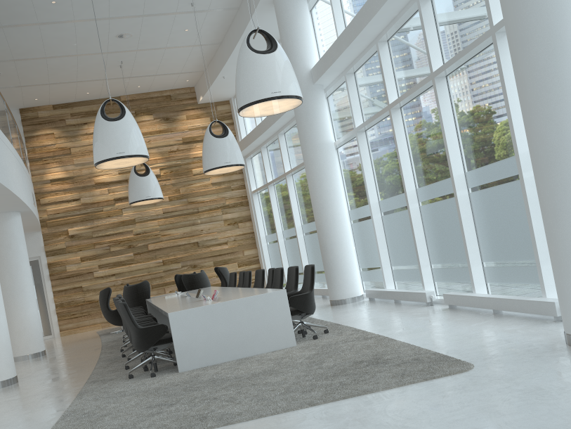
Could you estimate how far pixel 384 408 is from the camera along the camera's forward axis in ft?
14.2

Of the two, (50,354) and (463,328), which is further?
(50,354)

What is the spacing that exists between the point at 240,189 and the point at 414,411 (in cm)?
1549

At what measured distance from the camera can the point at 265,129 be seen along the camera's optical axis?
625 inches

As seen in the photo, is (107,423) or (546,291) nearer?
(107,423)

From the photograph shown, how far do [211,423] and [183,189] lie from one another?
14.6m

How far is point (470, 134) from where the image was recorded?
8119mm

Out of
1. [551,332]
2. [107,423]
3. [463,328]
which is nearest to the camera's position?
[107,423]

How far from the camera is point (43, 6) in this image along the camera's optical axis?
12.1 metres

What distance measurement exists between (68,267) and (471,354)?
14708 millimetres

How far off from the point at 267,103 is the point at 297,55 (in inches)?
182

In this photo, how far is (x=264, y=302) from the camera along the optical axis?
7749 mm

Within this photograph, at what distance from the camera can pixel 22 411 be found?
22.3 feet

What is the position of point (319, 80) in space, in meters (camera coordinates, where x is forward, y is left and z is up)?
(12.03, -0.65, 2.55)

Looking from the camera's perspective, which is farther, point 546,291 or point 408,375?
point 546,291

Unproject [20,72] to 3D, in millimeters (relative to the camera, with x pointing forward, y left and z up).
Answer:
(15230, 6471, 3461)

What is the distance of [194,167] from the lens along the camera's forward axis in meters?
19.1

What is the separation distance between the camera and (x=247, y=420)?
15.2 feet

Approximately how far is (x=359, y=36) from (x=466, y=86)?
2442 mm

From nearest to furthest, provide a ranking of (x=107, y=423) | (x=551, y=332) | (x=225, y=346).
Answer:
(x=107, y=423) → (x=551, y=332) → (x=225, y=346)

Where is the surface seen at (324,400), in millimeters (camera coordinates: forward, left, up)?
(4786, -306, -1444)

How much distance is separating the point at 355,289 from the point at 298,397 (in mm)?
7081

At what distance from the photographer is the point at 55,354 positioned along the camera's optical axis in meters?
12.8
